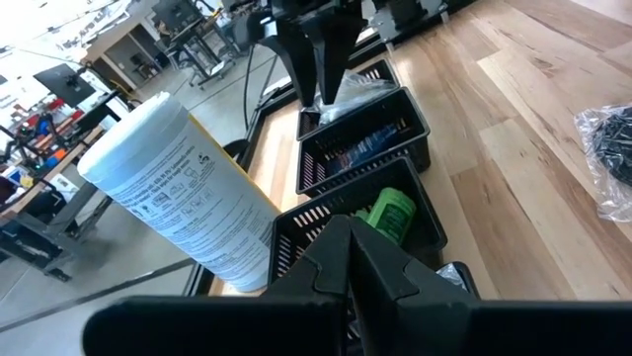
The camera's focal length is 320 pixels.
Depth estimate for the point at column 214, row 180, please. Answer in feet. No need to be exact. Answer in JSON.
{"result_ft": 1}
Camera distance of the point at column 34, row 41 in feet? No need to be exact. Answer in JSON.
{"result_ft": 13}
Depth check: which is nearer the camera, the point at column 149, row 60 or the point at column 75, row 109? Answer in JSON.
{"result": "point at column 75, row 109"}
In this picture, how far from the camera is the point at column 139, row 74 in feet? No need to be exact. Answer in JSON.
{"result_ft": 16}
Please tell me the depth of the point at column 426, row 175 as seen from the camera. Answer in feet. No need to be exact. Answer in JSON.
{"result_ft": 1}
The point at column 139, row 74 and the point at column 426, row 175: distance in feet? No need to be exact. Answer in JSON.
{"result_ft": 18}
